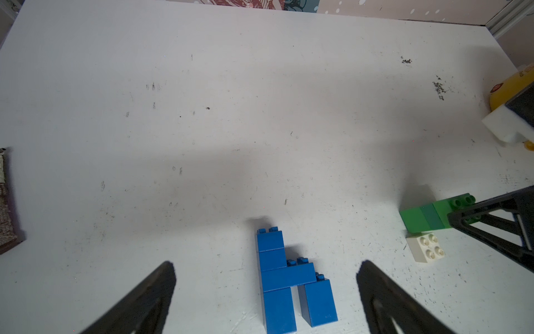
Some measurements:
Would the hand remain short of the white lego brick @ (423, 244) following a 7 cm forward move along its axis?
yes
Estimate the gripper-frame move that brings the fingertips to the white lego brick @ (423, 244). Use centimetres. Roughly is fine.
22 cm to the right, then 12 cm down, then 12 cm forward
